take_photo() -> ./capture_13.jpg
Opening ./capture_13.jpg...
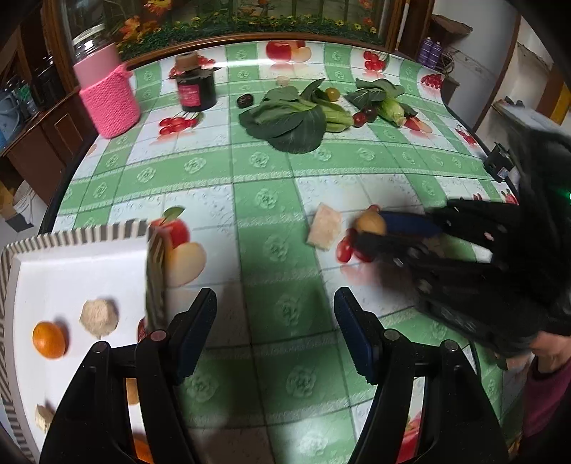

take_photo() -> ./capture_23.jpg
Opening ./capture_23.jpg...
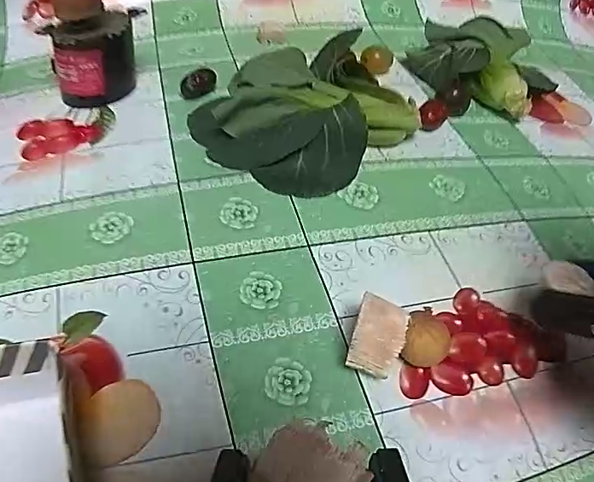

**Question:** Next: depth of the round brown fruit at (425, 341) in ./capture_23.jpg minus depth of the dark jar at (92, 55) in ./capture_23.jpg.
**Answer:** About -105 mm.

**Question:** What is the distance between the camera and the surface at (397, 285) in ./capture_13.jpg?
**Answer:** About 157 mm.

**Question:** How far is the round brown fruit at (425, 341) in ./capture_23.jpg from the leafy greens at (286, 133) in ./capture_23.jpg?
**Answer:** About 149 mm.

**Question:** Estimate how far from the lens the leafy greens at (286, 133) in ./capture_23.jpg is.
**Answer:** About 299 mm.

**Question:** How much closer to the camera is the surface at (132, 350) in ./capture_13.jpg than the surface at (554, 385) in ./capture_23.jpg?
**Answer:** 157 mm.

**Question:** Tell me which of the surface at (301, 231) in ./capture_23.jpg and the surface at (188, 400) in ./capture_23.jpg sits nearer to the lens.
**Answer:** The surface at (188, 400) in ./capture_23.jpg.

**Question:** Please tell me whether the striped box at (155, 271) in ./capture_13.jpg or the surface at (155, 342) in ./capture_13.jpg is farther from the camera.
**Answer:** The striped box at (155, 271) in ./capture_13.jpg.

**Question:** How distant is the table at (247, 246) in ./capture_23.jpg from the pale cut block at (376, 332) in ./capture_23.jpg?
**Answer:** About 87 mm.

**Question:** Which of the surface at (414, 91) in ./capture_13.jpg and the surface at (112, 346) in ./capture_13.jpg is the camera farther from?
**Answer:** The surface at (414, 91) in ./capture_13.jpg.

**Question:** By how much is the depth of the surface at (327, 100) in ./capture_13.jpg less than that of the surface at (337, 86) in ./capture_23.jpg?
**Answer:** 92 mm.

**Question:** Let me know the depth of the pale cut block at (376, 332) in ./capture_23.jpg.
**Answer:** About 206 mm.

